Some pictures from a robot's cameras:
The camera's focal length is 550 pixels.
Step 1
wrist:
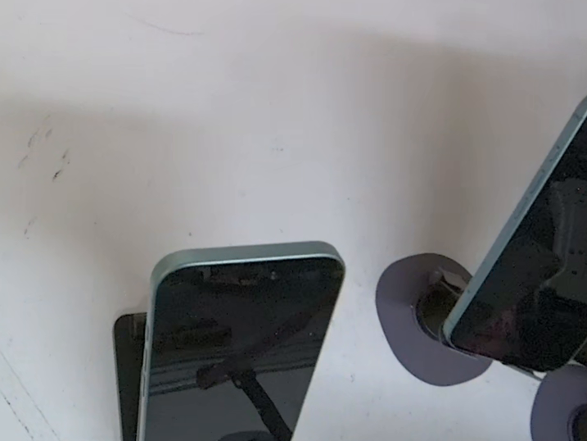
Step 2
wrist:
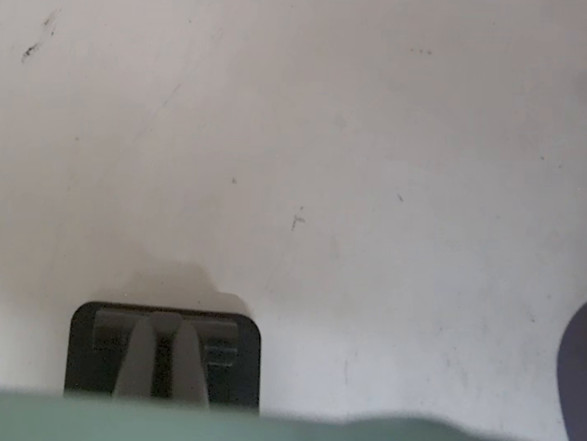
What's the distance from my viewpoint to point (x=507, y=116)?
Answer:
It's about 25.2 cm away.
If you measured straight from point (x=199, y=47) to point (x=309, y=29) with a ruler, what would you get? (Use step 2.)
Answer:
The distance is about 4.7 cm.
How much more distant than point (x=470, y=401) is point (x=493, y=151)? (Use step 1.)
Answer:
About 8.4 cm further away.
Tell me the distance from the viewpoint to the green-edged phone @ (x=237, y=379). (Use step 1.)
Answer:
It's roughly 23.5 cm from the lens.
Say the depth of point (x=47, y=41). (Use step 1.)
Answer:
Roughly 37.3 cm.
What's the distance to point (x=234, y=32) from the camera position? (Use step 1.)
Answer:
43.8 cm.
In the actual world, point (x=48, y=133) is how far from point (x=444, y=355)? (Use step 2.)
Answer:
About 17.2 cm, straight-line.
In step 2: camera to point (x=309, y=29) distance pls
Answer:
Looks like 23.8 cm.
